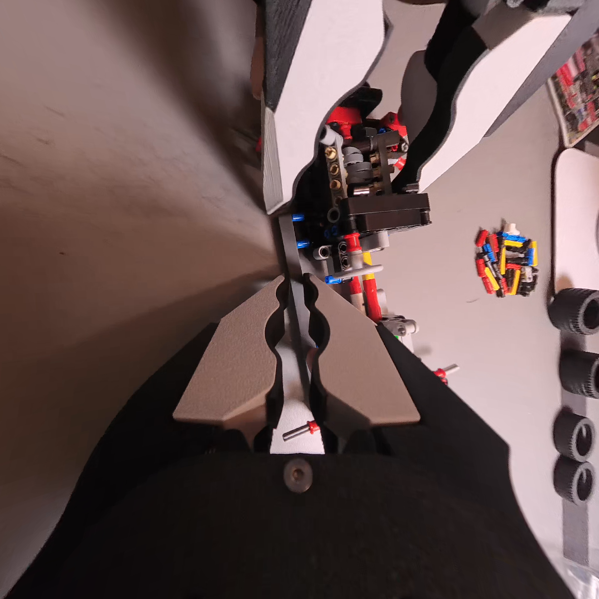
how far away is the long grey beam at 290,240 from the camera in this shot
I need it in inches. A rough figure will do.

6 inches

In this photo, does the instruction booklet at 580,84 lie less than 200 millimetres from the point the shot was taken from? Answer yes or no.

no

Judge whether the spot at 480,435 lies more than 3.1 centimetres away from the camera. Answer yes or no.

yes

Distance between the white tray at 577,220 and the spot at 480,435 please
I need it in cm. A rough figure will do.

34 centimetres

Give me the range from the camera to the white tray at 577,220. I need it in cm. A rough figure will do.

26 centimetres

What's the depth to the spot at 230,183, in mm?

146 millimetres

